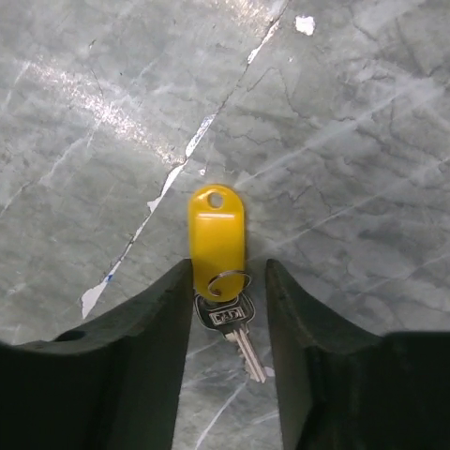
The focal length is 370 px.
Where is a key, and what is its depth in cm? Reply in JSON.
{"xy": [229, 318], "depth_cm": 15.6}
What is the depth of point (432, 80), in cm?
12.2
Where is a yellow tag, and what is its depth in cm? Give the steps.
Position in the image: (217, 211)
Endpoints: (216, 185), (217, 301)
Span in the image = sqrt((217 - 216)**2 + (301 - 185)**2) = 116 px
True span ~ 4.7 cm
Depth = focal length * true span / span in the image = 370 * 4.7 / 116 = 15.0 cm
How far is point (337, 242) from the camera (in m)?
0.145
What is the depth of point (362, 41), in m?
0.121
